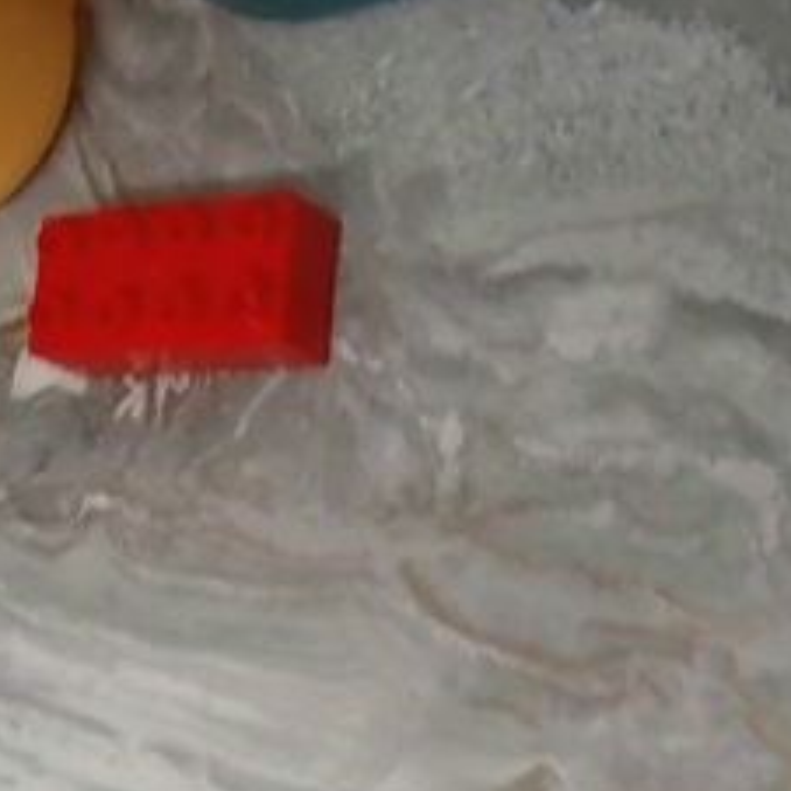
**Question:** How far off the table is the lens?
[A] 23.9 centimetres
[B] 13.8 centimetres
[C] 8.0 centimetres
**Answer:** A

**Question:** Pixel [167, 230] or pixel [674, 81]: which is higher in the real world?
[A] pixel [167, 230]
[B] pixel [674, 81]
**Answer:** A

